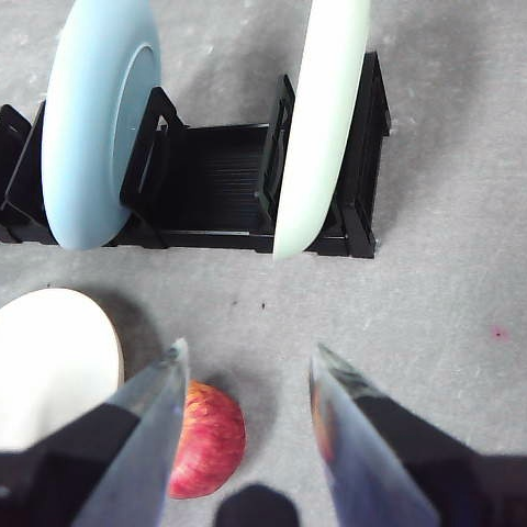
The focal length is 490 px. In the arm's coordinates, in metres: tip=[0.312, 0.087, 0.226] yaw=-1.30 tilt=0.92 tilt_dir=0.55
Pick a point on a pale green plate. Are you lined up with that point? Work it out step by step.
Pale green plate: at (320, 121)
Where the gripper would land if lowered straight down: (360, 460)
Error right in the image: about 0.017 m, ignoring height (the point only appears left of the landing spot because of the viewpoint)
Error up in the image: about 0.123 m
Image right, in the arm's axes = (cos(yaw), sin(yaw)) = (cos(-1.30), sin(-1.30)) = (0.267, -0.964)
Image up, in the arm's axes = (-sin(yaw), cos(yaw)) = (0.964, 0.267)
Move = error right * image right + error up * image up = 0.017 * (0.267, -0.964) + 0.123 * (0.964, 0.267) = (0.123, 0.016) m
New position = tip + move = (0.312, 0.087) + (0.123, 0.016) = (0.435, 0.103) m
Distance to move = sqrt(0.123^2 + 0.016^2) = 0.124 m
Lined up (within 0.02 m)? 0.124 >= 0.02, so no
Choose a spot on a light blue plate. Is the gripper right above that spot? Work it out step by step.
Light blue plate: at (98, 121)
Where the gripper would land if lowered straight down: (360, 460)
Error right in the image: about -0.116 m
Error up in the image: about 0.172 m
Image right, in the arm's axes = (cos(yaw), sin(yaw)) = (cos(-1.30), sin(-1.30)) = (0.267, -0.964)
Image up, in the arm's axes = (-sin(yaw), cos(yaw)) = (0.964, 0.267)
Move = error right * image right + error up * image up = -0.116 * (0.267, -0.964) + 0.172 * (0.964, 0.267) = (0.135, 0.158) m
New position = tip + move = (0.312, 0.087) + (0.135, 0.158) = (0.447, 0.245) m
Distance to move = sqrt(0.135^2 + 0.158^2) = 0.208 m
Lined up (within 0.02 m)? 0.208 >= 0.02, so no
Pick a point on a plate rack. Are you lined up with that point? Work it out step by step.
Plate rack: at (209, 181)
Where the gripper would land if lowered straight down: (360, 460)
Error right in the image: about -0.110 m
Error up in the image: about 0.233 m
Image right, in the arm's axes = (cos(yaw), sin(yaw)) = (cos(-1.30), sin(-1.30)) = (0.267, -0.964)
Image up, in the arm's axes = (-sin(yaw), cos(yaw)) = (0.964, 0.267)
Move = error right * image right + error up * image up = -0.110 * (0.267, -0.964) + 0.233 * (0.964, 0.267) = (0.195, 0.168) m
New position = tip + move = (0.312, 0.087) + (0.195, 0.168) = (0.507, 0.255) m
Distance to move = sqrt(0.195^2 + 0.168^2) = 0.257 m
Lined up (within 0.02 m)? 0.257 >= 0.02, so no
